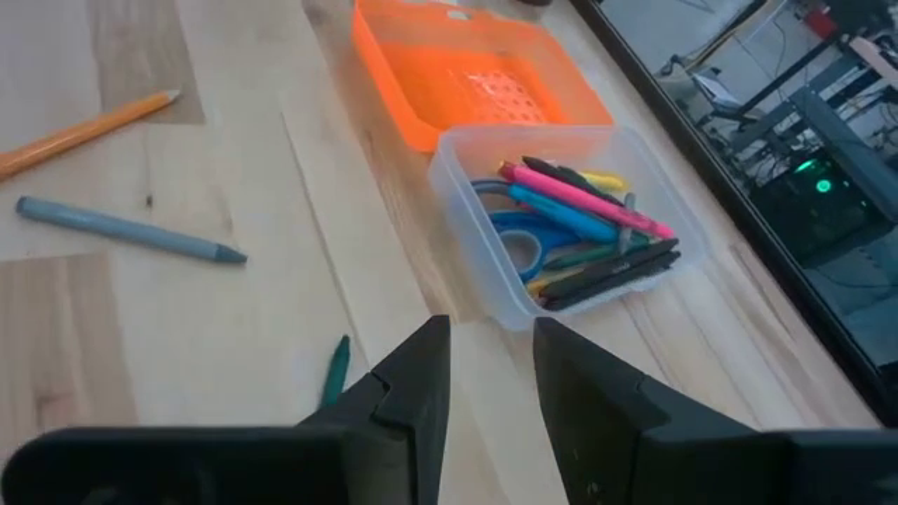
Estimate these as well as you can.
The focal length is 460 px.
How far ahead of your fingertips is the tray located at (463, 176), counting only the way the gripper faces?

About 16.8 centimetres.

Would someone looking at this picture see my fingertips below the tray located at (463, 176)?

Yes.

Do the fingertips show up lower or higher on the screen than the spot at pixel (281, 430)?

Higher.

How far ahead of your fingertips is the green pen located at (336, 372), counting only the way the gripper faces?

About 8.2 centimetres.

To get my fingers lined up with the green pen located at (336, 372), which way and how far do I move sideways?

Left by 6.4 centimetres.

